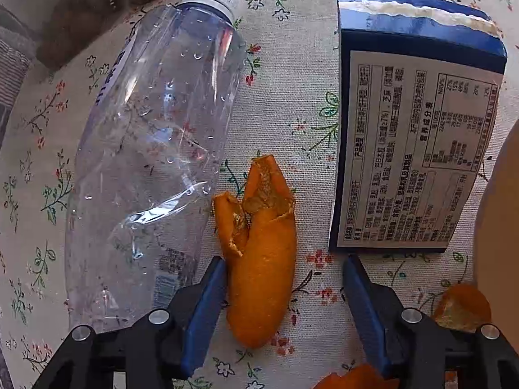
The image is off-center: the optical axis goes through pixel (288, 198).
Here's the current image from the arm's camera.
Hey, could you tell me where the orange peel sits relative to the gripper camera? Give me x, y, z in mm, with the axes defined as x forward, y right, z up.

(105, -9, -22)

